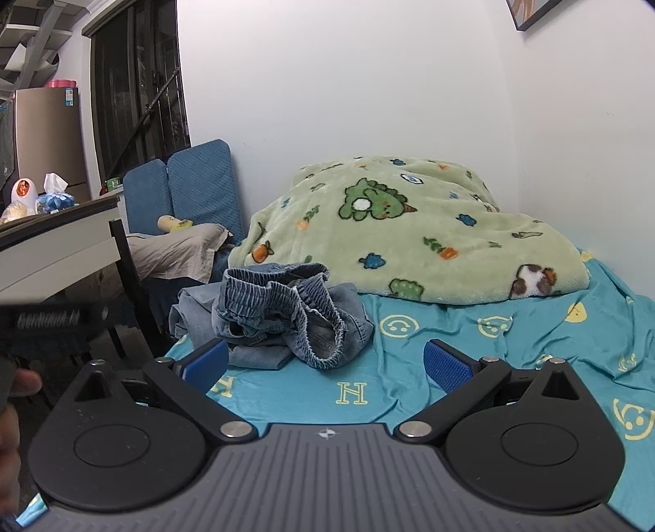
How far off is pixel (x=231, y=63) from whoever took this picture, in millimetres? approx. 1117 millimeters
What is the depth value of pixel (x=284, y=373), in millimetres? approx. 426 millimeters
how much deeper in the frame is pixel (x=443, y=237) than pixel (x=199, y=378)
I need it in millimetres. approx. 546 millimeters
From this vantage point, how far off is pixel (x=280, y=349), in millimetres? approx. 450 millimeters
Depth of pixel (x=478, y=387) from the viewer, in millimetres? approx. 71 millimeters
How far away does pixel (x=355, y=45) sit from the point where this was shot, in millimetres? approx. 1016 millimeters
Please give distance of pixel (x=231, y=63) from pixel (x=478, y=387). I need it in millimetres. approx. 1495 millimeters
